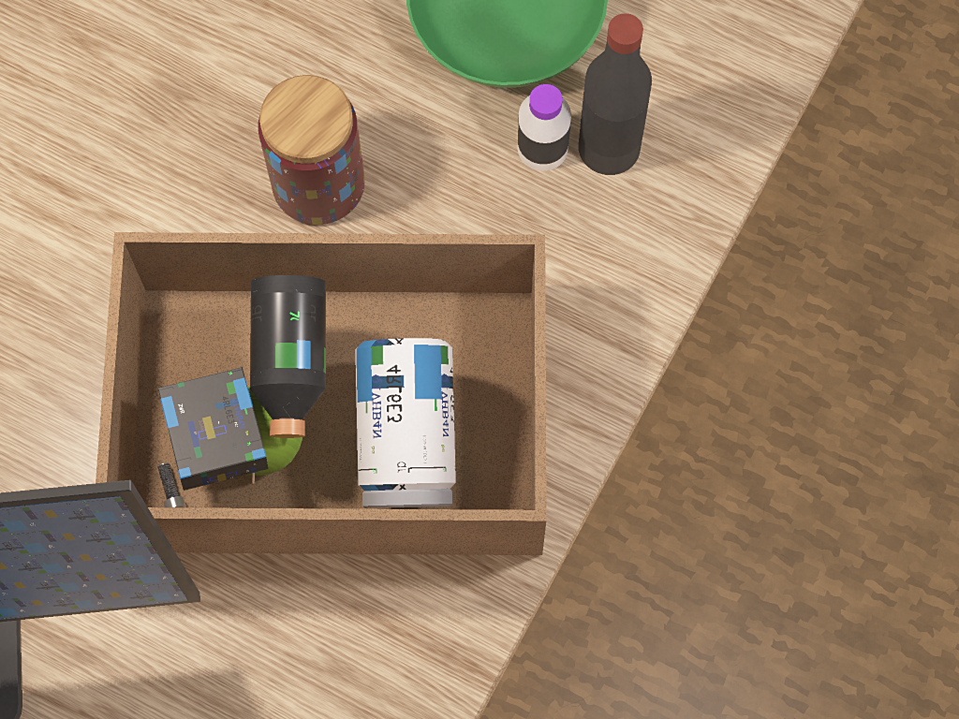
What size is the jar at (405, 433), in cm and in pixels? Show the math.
Physical size ≈ 14.4 cm
Opposite edges: (403, 338), (407, 506)
Size in the image = √((407 - 403)² + (506 - 338)²) = 168 px
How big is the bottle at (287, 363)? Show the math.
Physical size ≈ 13.9 cm
Opposite edges: (287, 275), (287, 437)
Size in the image = 437 - 275 = 162 px
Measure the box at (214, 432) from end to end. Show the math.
Physical size ≈ 9.2 cm
Opposite edges: (200, 377), (226, 479)
Size in the image = √((226 - 200)² + (479 - 377)²) = 105 px
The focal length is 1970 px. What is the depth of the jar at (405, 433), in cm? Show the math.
Distance = focal length × physical size / size in the image = 1970 × 14.4 / 168 = 168.9 cm
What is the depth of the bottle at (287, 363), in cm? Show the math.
Distance = focal length × physical size / size in the image = 1970 × 13.9 / 162 = 169.0 cm
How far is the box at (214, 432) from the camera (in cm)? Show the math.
Distance = focal length × physical size / size in the image = 1970 × 9.2 / 105 = 172.6 cm
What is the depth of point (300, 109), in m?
1.743
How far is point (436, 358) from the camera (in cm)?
169.3
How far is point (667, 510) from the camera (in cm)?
250.9
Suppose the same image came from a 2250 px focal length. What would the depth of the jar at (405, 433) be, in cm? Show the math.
Distance = focal length × physical size / size in the image = 2250 × 14.4 / 168 = 192.9 cm
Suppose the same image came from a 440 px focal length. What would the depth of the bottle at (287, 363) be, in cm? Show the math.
Distance = focal length × physical size / size in the image = 440 × 13.9 / 162 = 37.8 cm
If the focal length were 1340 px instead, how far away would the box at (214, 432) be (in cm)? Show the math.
Distance = focal length × physical size / size in the image = 1340 × 9.2 / 105 = 117.4 cm
